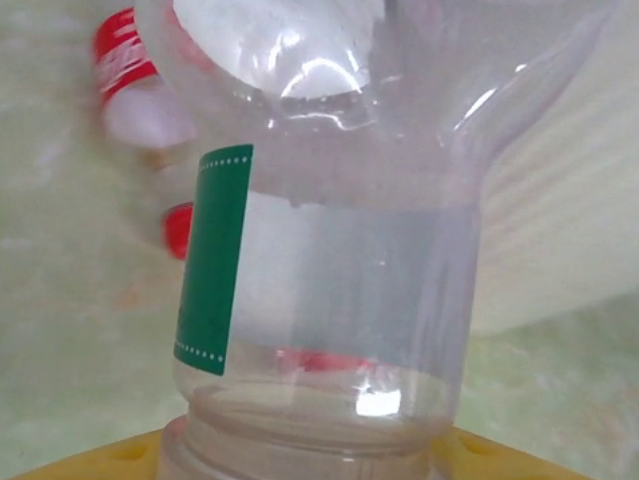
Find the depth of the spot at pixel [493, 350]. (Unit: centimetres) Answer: 37.1 centimetres.
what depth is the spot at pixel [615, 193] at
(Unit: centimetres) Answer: 22.7 centimetres.
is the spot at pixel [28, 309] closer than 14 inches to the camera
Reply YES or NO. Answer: YES.
